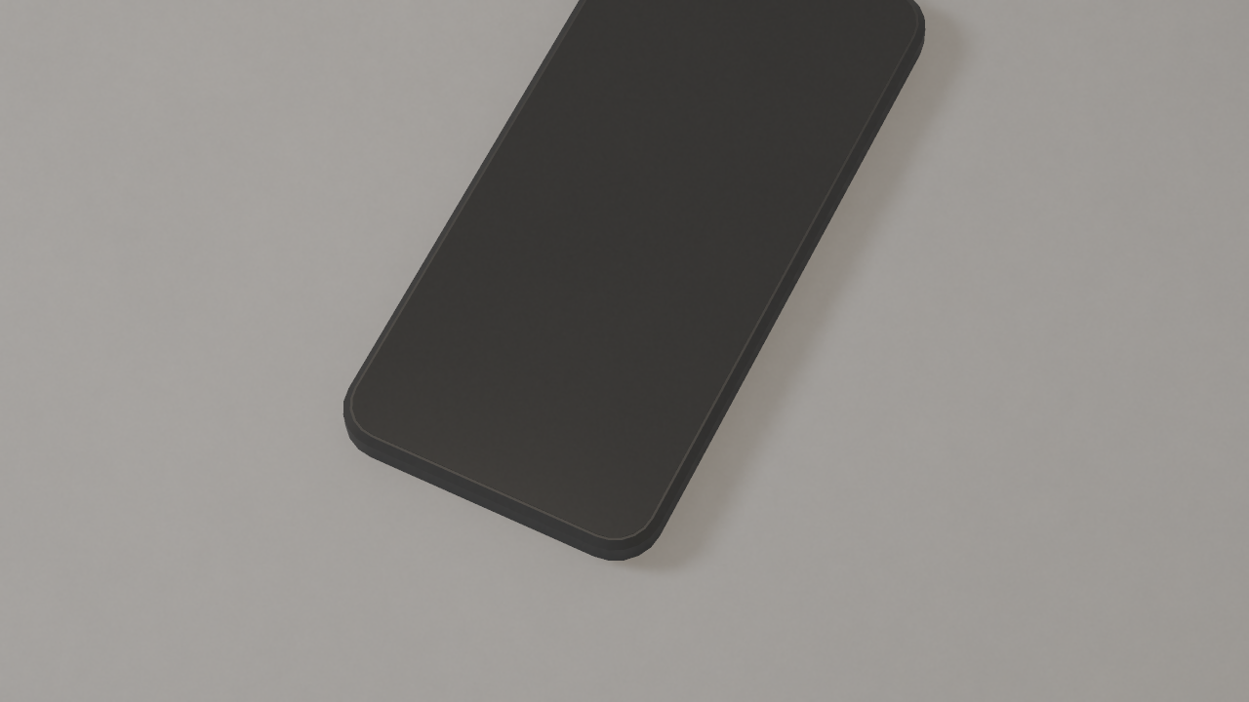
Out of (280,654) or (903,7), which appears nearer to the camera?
(280,654)

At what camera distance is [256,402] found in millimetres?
767

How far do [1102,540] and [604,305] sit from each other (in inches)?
4.41

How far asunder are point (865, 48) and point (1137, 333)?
0.085 m

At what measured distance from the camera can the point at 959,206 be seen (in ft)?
2.576

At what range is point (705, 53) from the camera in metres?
0.794

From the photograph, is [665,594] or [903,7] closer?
[665,594]

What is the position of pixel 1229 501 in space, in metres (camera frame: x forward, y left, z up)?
(0.752, -0.122, -0.030)

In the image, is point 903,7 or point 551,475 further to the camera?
point 903,7

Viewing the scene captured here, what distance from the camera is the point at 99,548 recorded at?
75.2cm

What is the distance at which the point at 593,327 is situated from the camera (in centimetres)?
76.4

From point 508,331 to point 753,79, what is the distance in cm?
7.9

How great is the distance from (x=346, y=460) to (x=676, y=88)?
0.353ft

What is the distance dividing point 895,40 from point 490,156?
9.0cm

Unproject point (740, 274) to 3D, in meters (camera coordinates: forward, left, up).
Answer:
(0.769, -0.024, 0.016)

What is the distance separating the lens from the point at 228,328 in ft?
2.543

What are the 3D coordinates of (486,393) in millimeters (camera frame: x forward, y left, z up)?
(758, 28, -9)

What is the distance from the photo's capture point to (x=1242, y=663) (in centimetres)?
73.5

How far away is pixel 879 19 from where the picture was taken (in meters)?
0.797

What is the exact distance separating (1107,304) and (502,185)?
128 millimetres

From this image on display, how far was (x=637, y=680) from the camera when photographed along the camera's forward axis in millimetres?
737
